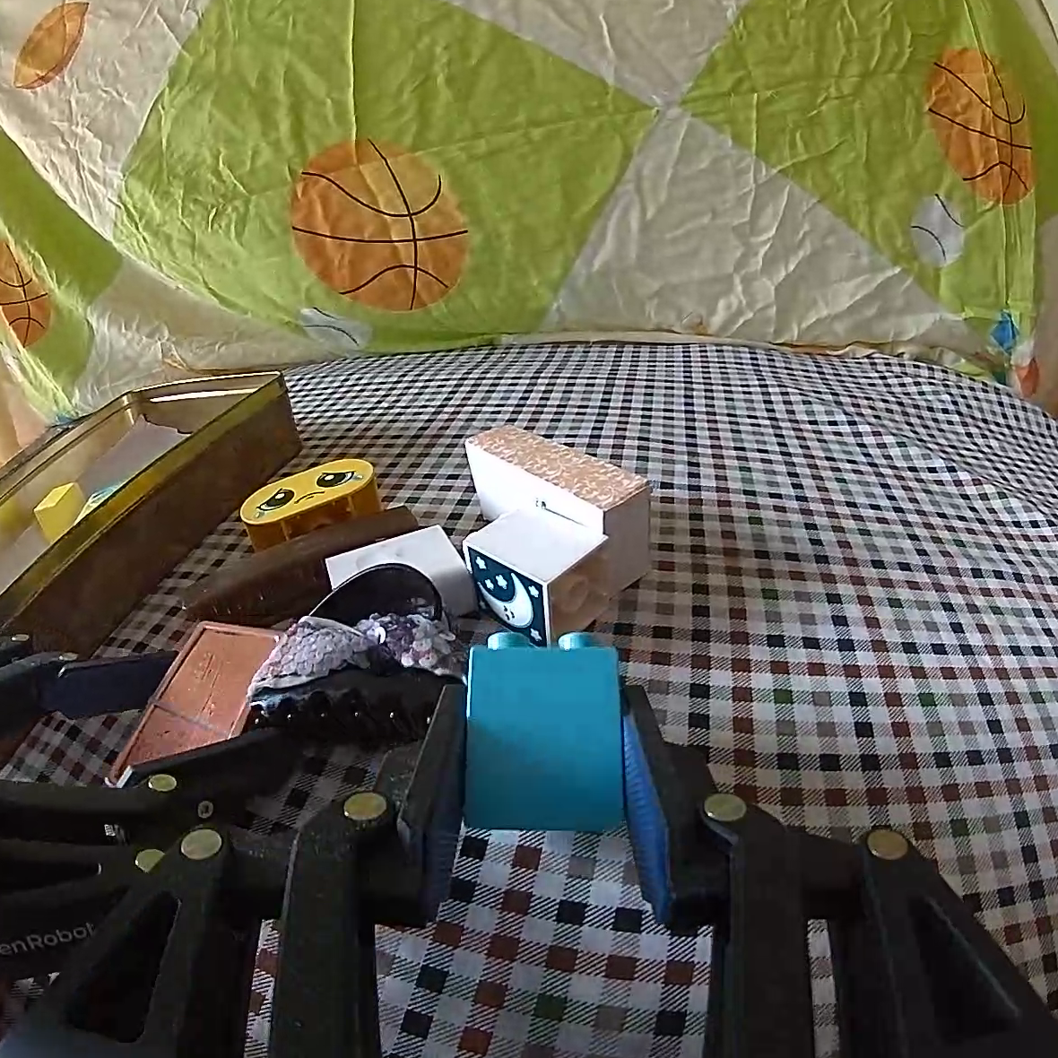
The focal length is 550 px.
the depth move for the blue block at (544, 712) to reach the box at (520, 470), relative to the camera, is farther
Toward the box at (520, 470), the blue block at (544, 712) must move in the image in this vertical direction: up.
